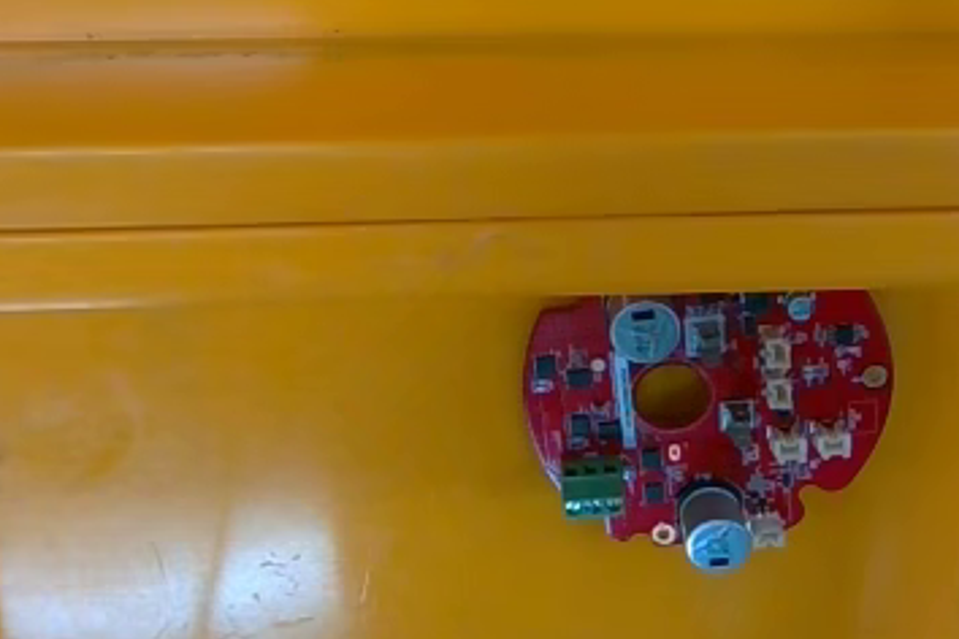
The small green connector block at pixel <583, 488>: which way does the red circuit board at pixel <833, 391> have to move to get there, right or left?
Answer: left
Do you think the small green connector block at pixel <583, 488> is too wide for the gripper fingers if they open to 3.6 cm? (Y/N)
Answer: N
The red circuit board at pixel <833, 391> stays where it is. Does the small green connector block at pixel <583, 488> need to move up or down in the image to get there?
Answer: up
